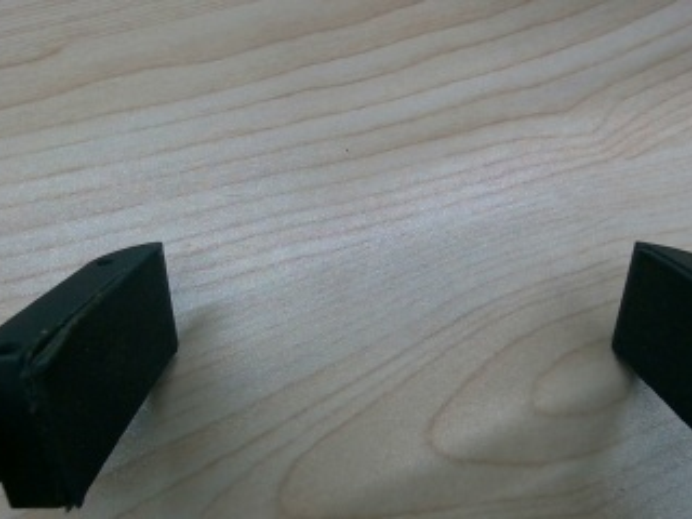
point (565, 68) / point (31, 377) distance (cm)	16
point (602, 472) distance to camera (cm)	10
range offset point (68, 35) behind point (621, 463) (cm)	6
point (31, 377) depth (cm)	6
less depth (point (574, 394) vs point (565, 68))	point (574, 394)
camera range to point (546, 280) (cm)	12
